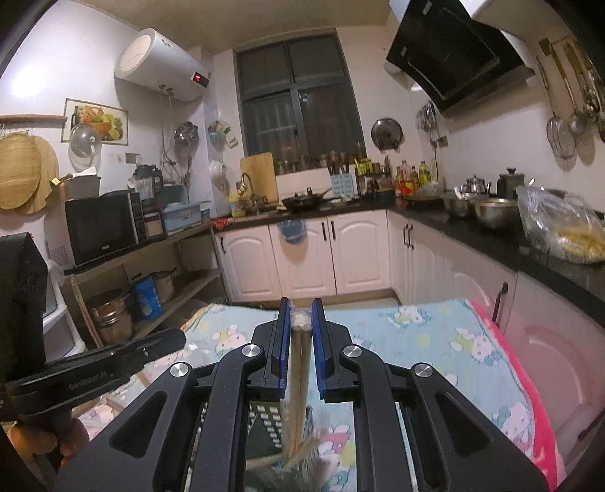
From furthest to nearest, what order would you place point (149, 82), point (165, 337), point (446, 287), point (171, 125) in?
point (171, 125) > point (149, 82) > point (446, 287) > point (165, 337)

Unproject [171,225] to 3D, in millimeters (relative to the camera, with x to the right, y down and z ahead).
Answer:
(-782, -139, 1248)

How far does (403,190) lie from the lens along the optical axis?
5.278ft

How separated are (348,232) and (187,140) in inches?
59.64

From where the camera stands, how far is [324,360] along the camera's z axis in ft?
0.247

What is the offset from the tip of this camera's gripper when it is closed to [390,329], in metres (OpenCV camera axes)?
(0.197, 0.141, 0.336)

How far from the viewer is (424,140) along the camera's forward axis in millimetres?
1630

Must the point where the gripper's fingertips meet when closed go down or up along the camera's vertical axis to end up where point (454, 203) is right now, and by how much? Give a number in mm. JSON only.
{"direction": "up", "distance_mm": 186}

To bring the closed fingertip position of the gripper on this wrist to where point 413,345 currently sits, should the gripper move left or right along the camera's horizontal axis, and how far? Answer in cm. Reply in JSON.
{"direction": "right", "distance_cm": 22.3}

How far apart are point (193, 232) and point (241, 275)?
51.6 centimetres

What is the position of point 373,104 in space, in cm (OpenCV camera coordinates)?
(66.7, -132.3, 176.5)

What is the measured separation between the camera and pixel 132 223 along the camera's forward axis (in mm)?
901

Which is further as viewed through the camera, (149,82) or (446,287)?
(149,82)

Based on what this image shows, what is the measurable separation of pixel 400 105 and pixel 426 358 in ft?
7.072

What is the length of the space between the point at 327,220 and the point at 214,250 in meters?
0.860

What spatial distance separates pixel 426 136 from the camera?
5.189 ft

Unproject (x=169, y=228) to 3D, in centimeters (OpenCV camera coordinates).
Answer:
(-78.2, -12.2, 123.2)

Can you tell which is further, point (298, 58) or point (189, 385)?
point (298, 58)

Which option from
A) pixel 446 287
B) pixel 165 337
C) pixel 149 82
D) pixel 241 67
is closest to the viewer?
pixel 165 337

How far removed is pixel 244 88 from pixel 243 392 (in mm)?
2678

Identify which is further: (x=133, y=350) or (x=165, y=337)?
(x=165, y=337)

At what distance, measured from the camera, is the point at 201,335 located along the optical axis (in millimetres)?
544

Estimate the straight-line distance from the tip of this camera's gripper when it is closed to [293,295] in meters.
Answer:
1.624

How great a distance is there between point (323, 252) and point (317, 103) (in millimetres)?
1471

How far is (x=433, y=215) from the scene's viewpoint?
756 mm

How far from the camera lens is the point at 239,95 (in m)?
1.943

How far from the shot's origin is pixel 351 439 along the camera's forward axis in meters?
0.228
